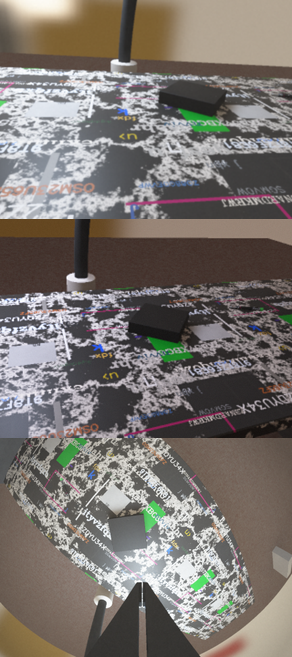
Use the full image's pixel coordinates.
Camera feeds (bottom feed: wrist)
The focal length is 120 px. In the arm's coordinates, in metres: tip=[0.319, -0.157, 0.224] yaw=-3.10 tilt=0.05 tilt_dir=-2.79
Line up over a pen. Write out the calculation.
Pen: pixel (65, 488)
Going straight down, the gripper lands at: (138, 525)
Gap right in the picture ~ -0.265 m
Gap up in the picture ~ 0.144 m
Picture right, in the arm's axes = (cos(yaw), sin(yaw)) = (cos(-3.10), sin(-3.10)) = (-0.999, -0.042)
Picture up, in the arm's axes = (-sin(yaw), cos(yaw)) = (0.042, -0.999)
Move = gap right * picture right + gap up * picture up = -0.265 * (-0.999, -0.042) + 0.144 * (0.042, -0.999) = (0.271, -0.133) m
Target = tip + move = (0.319, -0.157) + (0.271, -0.133) = (0.590, -0.290) m
Distance to move = sqrt(0.271**2 + (-0.133)**2) = 0.302 m
Lined up before the move (within 0.02 m)? 0.302 >= 0.02, so no
